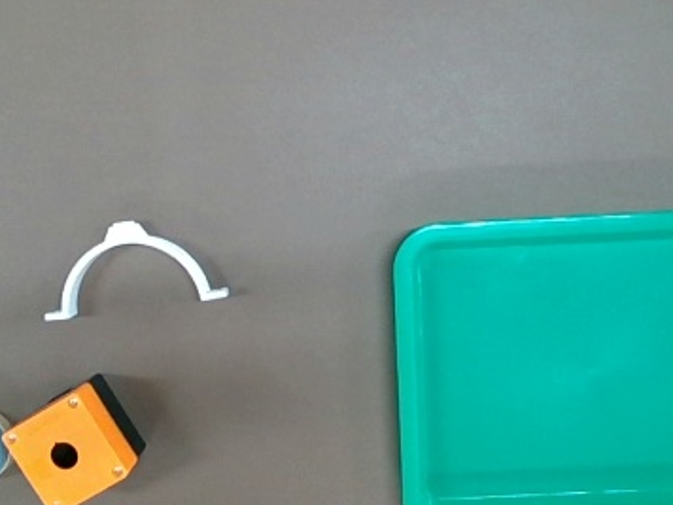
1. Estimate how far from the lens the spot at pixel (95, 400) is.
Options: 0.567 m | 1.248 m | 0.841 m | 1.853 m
0.567 m
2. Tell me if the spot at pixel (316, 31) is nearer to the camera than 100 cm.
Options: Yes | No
Yes
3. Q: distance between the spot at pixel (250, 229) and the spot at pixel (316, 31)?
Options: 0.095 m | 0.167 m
0.167 m
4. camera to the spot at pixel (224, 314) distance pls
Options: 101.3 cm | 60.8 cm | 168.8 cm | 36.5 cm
60.8 cm
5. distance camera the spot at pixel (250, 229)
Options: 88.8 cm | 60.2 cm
60.2 cm
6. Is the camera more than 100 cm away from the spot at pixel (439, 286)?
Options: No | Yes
No
